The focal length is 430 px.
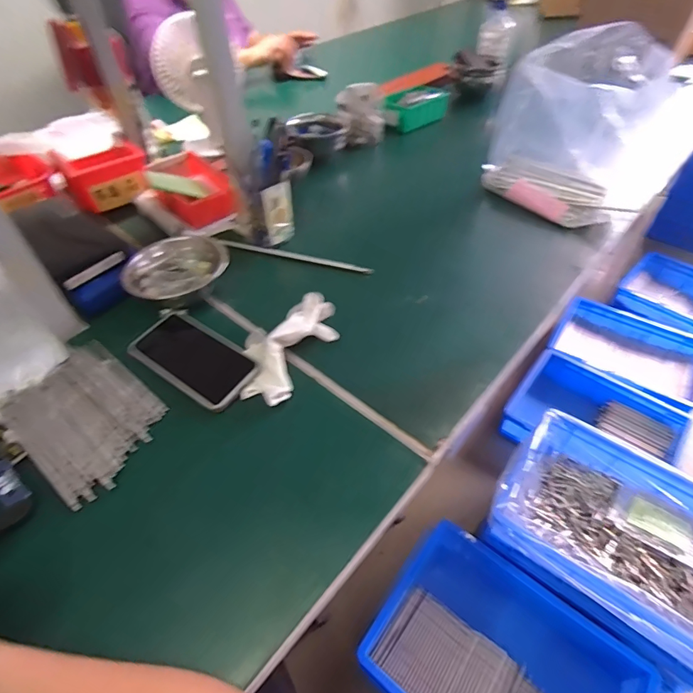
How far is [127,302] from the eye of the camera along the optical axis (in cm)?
54.4

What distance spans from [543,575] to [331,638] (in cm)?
45.1

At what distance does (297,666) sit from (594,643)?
55.4cm

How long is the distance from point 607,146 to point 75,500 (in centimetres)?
83.2

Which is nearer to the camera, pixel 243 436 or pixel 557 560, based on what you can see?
pixel 243 436

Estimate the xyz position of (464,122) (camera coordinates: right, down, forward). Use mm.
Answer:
(301, -576, 1095)

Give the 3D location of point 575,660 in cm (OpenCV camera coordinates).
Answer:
(41.3, 56.6, 79.5)

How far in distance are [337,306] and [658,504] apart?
0.764m

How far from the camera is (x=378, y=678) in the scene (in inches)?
28.80

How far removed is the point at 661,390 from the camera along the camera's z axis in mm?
1231

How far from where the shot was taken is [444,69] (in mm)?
1143

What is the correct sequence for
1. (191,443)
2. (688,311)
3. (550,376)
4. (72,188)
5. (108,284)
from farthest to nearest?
(688,311)
(550,376)
(72,188)
(108,284)
(191,443)

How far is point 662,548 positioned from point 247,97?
139.4 cm

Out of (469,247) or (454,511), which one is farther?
(454,511)

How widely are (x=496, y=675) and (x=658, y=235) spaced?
1729 mm

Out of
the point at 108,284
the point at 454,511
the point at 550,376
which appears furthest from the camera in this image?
the point at 550,376

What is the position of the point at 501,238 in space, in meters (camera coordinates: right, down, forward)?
(0.273, -0.191, 0.758)

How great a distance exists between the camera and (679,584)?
76.4 cm

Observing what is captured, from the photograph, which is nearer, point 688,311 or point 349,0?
point 688,311

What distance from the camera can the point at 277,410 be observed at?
45.8 centimetres

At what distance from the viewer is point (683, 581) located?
76.7cm

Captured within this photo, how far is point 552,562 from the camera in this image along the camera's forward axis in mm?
768

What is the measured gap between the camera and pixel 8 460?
1.312 ft
